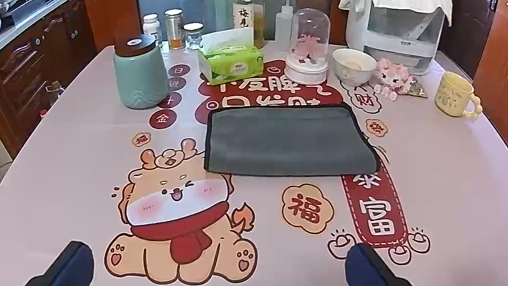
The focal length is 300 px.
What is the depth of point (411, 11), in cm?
58.7
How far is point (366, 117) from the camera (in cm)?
58.3
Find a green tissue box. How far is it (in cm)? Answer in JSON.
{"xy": [224, 65], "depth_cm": 65.1}
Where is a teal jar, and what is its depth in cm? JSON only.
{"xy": [140, 72], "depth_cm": 56.9}
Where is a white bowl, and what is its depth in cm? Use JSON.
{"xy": [354, 67], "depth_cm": 65.9}
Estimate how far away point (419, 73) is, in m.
0.712
